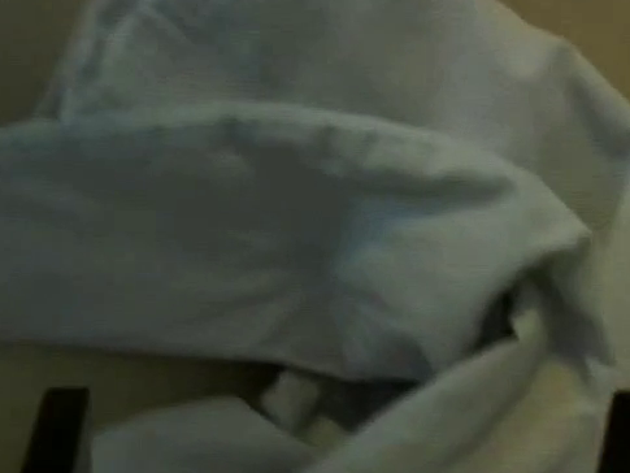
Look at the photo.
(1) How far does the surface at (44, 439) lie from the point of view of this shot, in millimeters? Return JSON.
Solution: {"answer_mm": 131}
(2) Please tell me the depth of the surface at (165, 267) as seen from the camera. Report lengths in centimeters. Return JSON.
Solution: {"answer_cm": 29.7}
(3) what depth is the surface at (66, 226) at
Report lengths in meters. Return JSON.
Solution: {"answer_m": 0.280}
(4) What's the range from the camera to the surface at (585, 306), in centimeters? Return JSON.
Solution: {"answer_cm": 31.0}
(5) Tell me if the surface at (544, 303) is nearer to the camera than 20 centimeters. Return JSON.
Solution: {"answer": false}
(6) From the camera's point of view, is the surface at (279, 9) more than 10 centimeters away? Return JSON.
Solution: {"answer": true}
